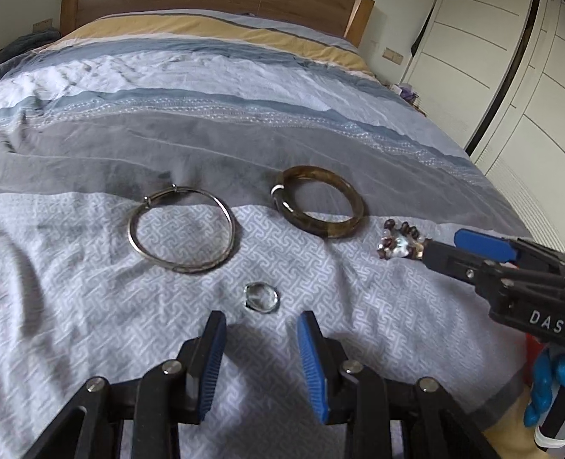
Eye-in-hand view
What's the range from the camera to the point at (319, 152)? Its depth is about 26.8 cm.
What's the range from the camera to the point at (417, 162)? Its depth is about 35.8 cm.
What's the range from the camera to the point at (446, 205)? Its depth is about 28.4 cm.
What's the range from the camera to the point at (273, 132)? Its depth is about 27.4 cm.
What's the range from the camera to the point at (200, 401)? Its depth is about 6.1 cm.
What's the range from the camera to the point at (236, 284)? Its depth is about 14.1 cm.
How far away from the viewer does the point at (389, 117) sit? The depth is 53.6 cm.
